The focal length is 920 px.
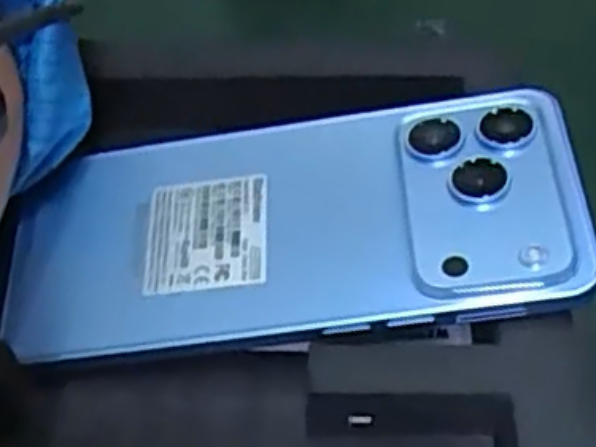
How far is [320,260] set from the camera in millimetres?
255

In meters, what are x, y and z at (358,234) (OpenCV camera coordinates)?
(0.017, 0.004, 0.259)

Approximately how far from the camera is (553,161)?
262 mm

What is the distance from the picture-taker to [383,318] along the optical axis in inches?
9.45

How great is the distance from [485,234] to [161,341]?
0.300ft

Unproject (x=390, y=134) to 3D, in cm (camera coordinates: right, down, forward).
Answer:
(2.7, -2.6, 27.9)

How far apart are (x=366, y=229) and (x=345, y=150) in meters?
0.033

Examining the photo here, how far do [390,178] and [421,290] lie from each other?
4.1cm

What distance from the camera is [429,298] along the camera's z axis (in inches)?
9.45

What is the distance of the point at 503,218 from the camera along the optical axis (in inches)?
9.93

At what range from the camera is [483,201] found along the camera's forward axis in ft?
0.840

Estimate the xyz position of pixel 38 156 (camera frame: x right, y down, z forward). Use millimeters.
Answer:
(-77, -19, 281)

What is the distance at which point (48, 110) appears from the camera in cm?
27.2

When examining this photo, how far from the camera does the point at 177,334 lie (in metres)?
0.246

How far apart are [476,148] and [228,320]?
8.8cm

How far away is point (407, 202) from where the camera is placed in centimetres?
26.1
